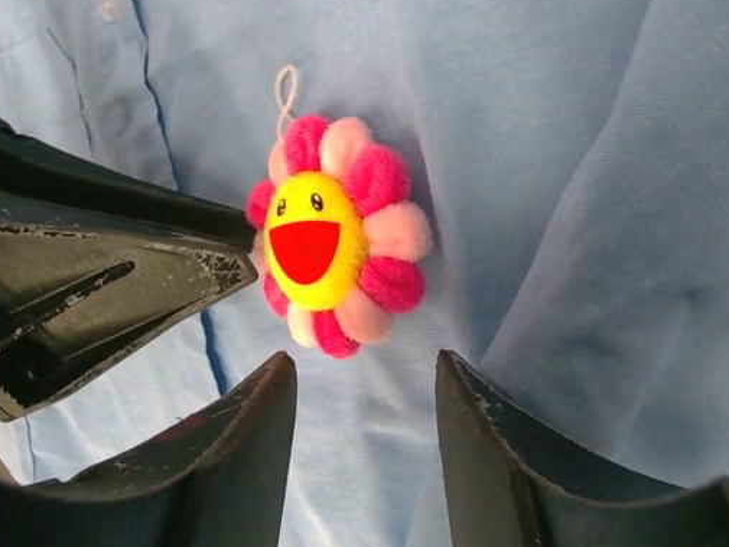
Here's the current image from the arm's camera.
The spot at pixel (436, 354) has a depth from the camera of 0.161 metres.
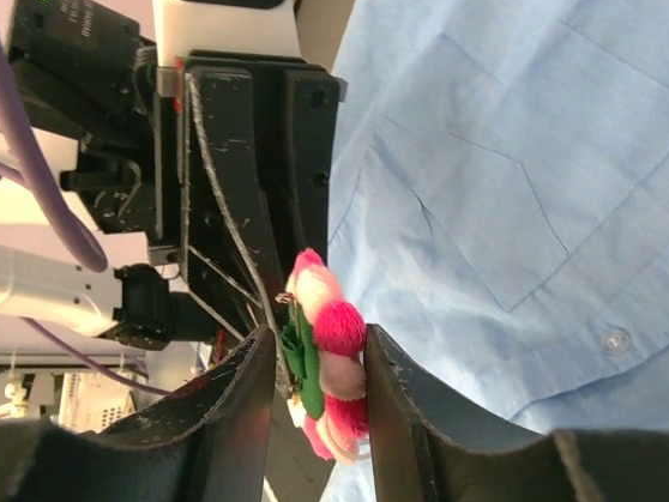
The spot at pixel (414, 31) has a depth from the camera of 0.355 metres.
